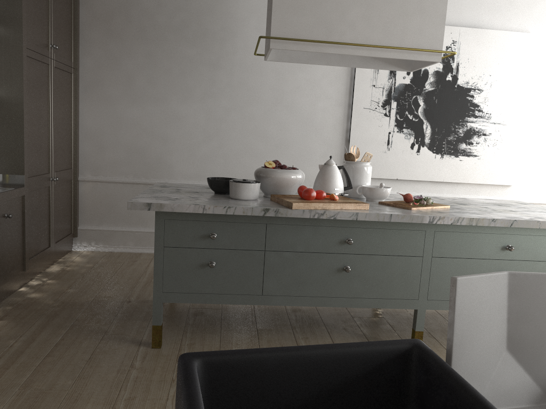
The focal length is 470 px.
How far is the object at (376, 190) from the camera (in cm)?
264.1
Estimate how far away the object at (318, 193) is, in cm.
231.1
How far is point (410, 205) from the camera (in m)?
2.526
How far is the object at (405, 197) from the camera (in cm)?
255.8
